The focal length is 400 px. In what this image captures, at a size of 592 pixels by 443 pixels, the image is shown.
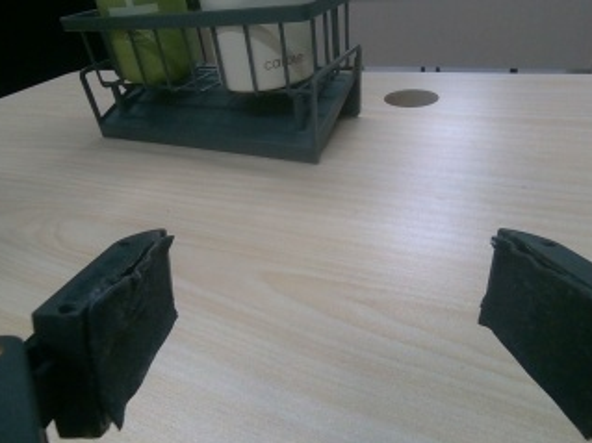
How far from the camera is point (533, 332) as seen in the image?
82mm

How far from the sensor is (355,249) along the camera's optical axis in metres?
0.21

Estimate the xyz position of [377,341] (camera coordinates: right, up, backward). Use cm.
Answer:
(3.3, -4.9, -16.5)

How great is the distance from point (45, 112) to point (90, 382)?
508 millimetres

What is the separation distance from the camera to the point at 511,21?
1313mm

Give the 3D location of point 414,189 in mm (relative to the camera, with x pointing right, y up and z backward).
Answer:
(74, 20, -254)

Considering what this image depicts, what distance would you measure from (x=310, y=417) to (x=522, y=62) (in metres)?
1.57

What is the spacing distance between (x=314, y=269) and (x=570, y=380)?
0.14m

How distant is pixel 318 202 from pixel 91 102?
25.4 cm

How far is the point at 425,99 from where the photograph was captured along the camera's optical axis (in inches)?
15.03

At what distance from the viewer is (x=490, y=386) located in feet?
0.47

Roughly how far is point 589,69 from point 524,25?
10.10 inches

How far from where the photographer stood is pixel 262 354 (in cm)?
16.4

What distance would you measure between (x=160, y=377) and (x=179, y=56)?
0.907 ft

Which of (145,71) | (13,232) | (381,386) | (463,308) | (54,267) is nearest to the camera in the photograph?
(381,386)

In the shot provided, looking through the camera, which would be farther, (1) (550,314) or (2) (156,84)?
(2) (156,84)

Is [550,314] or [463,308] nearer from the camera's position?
[550,314]

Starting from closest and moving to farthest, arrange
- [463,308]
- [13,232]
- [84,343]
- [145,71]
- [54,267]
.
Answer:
[84,343], [463,308], [54,267], [13,232], [145,71]

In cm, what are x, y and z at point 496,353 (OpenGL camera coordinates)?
(7.7, -5.1, -15.5)

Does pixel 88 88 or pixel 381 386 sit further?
pixel 88 88

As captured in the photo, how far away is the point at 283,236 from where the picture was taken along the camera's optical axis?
0.23 m

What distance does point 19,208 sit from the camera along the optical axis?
0.935 ft

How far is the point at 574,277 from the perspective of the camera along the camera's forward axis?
7.4 centimetres
